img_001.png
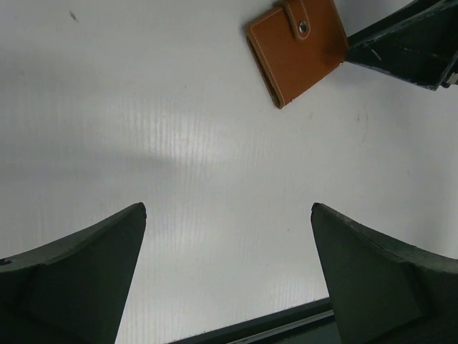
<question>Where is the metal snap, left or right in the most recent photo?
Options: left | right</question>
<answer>right</answer>
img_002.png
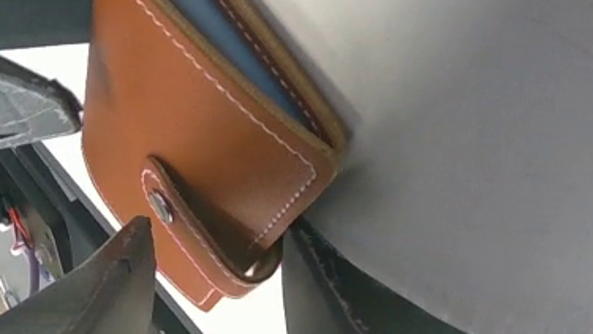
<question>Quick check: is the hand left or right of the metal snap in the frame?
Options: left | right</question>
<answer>right</answer>
